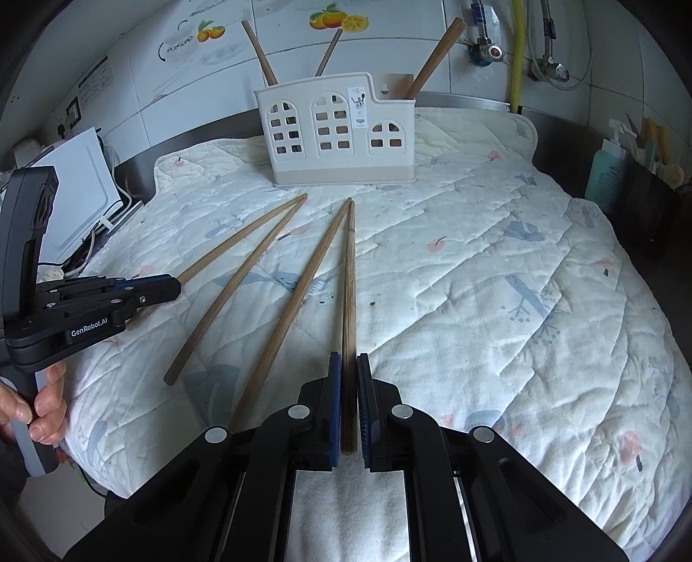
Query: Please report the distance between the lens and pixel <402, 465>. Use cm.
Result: 6.5
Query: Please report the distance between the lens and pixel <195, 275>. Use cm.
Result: 21.5
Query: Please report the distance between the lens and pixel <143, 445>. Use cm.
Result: 10.5
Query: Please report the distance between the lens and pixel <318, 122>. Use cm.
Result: 26.6
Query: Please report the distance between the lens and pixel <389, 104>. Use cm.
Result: 24.1
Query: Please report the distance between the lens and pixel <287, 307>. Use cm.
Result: 17.4
